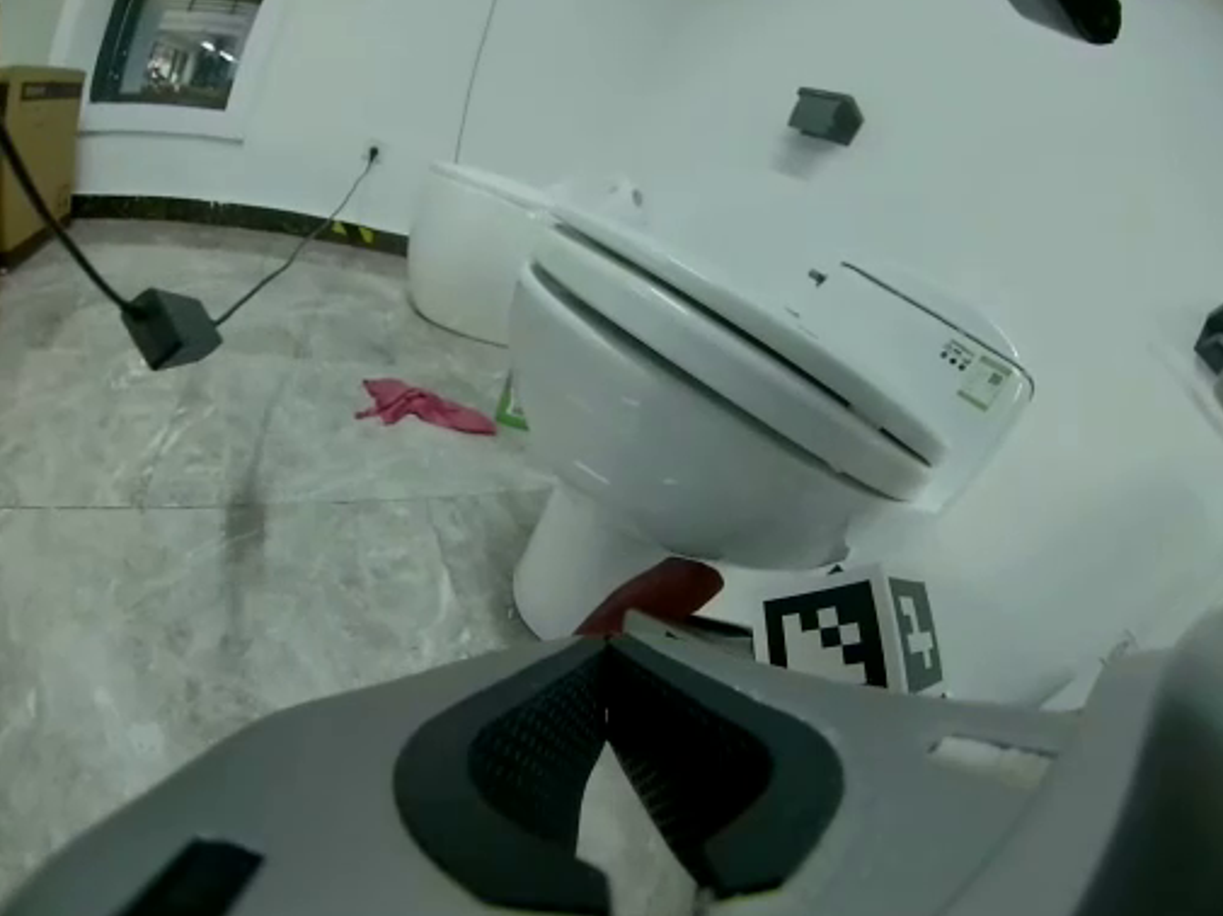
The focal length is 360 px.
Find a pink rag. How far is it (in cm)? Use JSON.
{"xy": [400, 401], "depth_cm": 65.7}
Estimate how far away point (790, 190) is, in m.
0.869
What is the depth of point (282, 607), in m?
0.307
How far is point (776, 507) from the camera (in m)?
0.193
